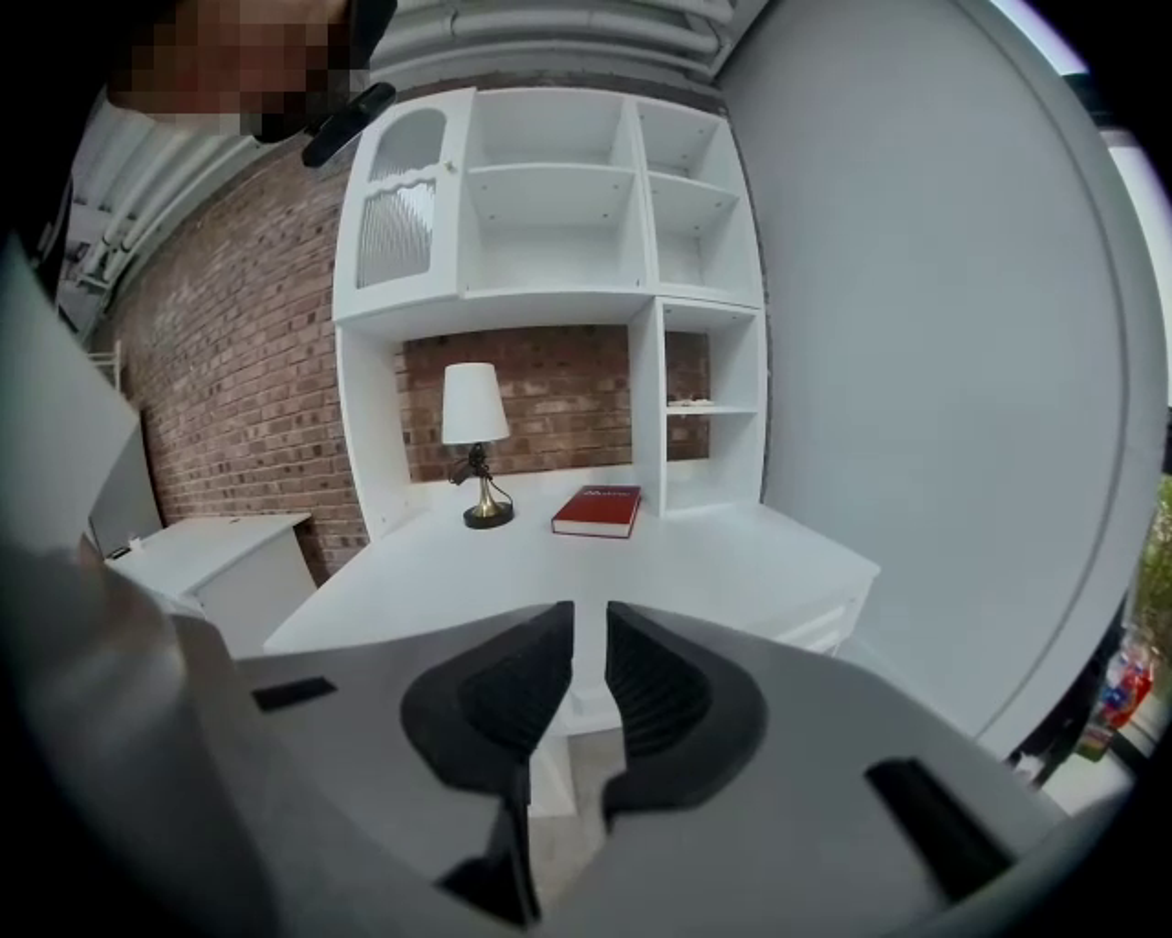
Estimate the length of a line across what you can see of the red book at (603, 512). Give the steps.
True size ≈ 18.3 cm
Opposite edges: (557, 512), (636, 512)
Apparent size = 636 - 557 = 79 px
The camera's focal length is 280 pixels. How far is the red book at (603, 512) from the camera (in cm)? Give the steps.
Depth = focal length × true size / apparent size = 280 × 18.3 / 79 = 64.9 cm
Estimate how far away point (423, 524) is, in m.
0.668
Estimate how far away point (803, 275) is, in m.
0.693
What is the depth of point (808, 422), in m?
0.800
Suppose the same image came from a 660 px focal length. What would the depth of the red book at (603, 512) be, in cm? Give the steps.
Depth = focal length × true size / apparent size = 660 × 18.3 / 79 = 152.9 cm
